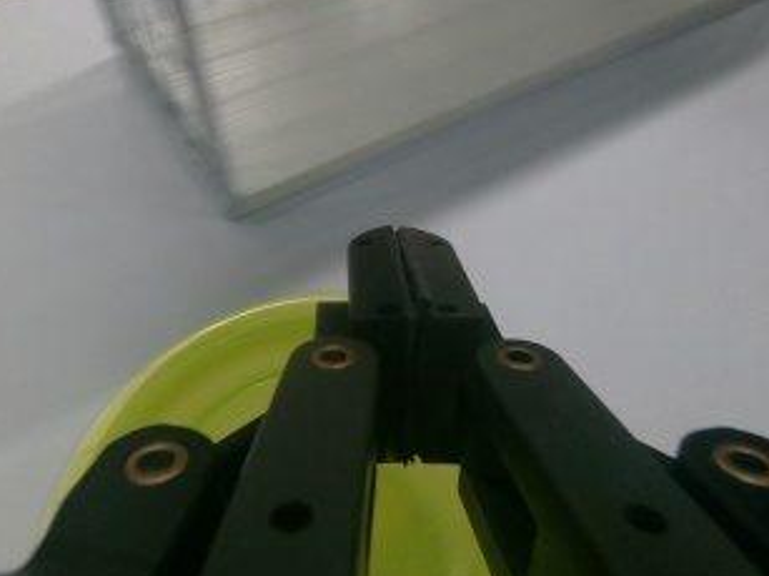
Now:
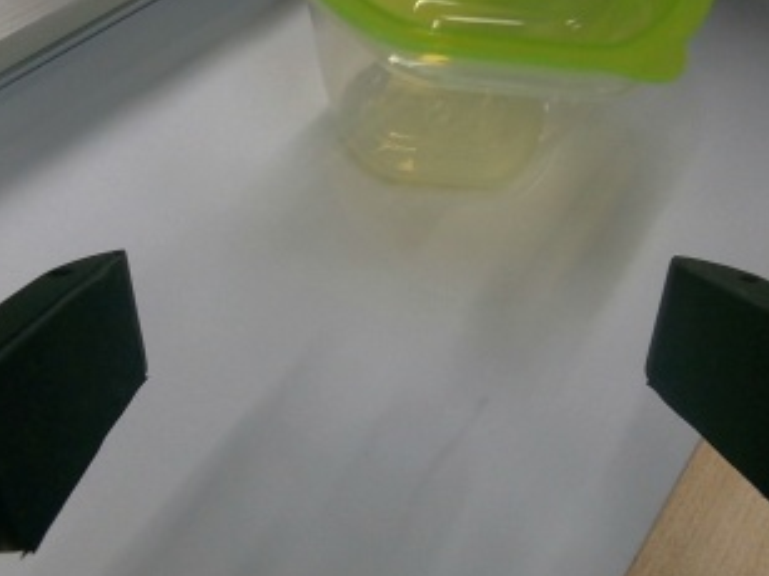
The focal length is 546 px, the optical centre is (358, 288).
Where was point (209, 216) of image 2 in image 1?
[548, 287]
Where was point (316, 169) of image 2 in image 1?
[629, 270]
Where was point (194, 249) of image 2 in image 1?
[539, 309]
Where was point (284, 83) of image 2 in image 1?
[601, 196]
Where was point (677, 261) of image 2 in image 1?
on the gripper
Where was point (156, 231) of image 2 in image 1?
[510, 289]
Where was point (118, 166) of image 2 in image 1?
[480, 233]
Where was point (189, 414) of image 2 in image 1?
hidden
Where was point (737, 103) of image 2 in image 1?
out of view
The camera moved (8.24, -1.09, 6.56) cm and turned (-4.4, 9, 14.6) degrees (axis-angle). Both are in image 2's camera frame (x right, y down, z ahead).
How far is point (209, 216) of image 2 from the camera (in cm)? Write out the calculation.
In image 1: (548, 287)
Lens distortion: small
With the camera's turn undone = (548, 287) rotated by (4.4, -9, -14.6) degrees = (446, 211)
Parallax in x = 446 - 209 = 237 px
Pixels from centre = 446 - 358 = 88 px
Depth = (focal length * move right - pixels from centre * move ahead) / parallax = (546 * 8.24 - 88 * 6.56) / 237 = (4499.04 - 577.28) / 237 = 3921.76 / 237 = 16.5 cm
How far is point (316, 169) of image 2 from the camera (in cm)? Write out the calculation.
In image 1: (629, 270)
Lens distortion: small
With the camera's turn undone = (629, 270) rotated by (4.4, -9, -14.6) degrees = (514, 177)
Parallax in x = 514 - 316 = 198 px
Pixels from centre = 514 - 358 = 156 px
Depth = (focal length * move right - pixels from centre * move ahead) / parallax = (546 * 8.24 - 156 * 6.56) / 198 = (4499.04 - 1023.36) / 198 = 3475.68 / 198 = 17.6 cm
